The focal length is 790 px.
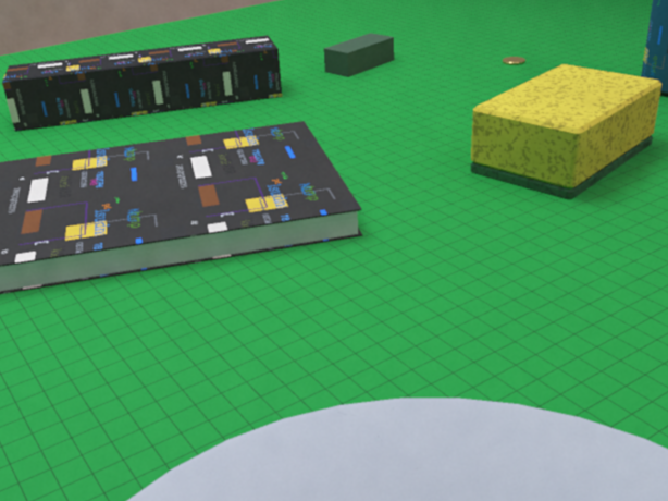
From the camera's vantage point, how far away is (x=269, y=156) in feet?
1.512

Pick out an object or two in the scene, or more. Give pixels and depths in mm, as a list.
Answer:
- sponge (564,129): 412 mm
- box (141,82): 573 mm
- book (147,209): 405 mm
- block (358,55): 641 mm

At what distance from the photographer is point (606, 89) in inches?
18.05

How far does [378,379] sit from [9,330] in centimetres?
16.5

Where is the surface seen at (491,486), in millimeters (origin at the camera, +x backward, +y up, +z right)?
(-236, -71, 47)

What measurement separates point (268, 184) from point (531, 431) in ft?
0.734

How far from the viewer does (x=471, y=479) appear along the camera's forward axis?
238 mm

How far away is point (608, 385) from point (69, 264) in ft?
0.801

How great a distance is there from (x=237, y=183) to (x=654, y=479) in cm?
26.8

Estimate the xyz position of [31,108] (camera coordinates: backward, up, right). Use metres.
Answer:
(-0.562, 0.102, -0.218)

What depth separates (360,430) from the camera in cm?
25.0

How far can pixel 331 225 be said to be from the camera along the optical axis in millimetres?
396

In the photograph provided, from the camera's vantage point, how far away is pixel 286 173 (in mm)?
437

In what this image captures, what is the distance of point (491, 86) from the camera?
0.601m

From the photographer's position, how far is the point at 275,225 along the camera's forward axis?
0.388m
